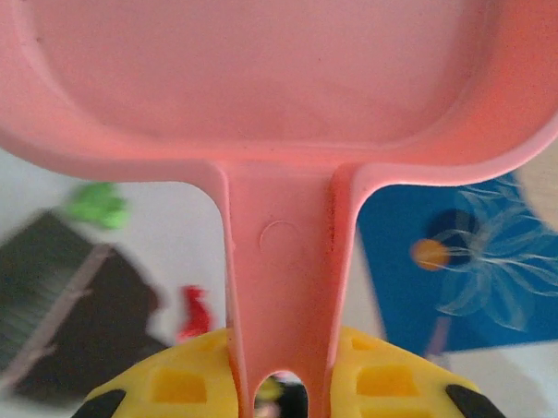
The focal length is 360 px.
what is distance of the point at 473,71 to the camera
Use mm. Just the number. 102
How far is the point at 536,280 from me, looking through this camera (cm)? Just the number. 63.4
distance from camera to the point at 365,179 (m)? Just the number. 0.066
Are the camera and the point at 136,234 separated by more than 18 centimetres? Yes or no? yes
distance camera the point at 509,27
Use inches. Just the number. 3.8
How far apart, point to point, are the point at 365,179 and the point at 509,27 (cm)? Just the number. 7.0
